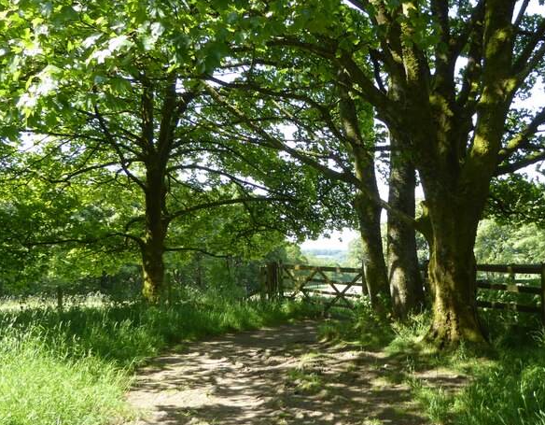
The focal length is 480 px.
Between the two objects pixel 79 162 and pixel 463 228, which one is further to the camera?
pixel 79 162

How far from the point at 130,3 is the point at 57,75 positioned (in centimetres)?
100

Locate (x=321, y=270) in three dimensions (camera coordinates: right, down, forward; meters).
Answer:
(1.61, 1.89, 15.51)

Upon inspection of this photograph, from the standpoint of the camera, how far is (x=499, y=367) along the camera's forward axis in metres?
5.95

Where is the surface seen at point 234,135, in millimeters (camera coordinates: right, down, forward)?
(-742, -1528, 9535)

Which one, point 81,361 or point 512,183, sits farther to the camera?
point 512,183

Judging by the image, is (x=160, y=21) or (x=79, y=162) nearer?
(x=160, y=21)

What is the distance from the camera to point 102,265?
1811 cm

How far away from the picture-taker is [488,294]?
10352 millimetres

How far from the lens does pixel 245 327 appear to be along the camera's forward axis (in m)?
12.4

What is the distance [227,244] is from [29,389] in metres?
13.4

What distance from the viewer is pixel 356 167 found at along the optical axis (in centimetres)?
998

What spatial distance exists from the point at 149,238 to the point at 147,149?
273 centimetres

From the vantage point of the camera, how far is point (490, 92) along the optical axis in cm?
646

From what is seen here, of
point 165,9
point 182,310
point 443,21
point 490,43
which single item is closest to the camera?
point 165,9

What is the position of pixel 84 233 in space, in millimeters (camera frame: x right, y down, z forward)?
(-5856, 662, 15444)

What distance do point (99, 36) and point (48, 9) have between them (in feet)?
1.44

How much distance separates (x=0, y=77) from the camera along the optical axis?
4.42 m

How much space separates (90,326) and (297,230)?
29.0ft

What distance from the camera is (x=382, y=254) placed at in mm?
10617

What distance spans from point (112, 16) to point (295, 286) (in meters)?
12.7

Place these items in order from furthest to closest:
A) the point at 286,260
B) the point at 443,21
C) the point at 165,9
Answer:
the point at 286,260 → the point at 443,21 → the point at 165,9

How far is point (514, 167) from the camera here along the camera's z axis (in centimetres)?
749
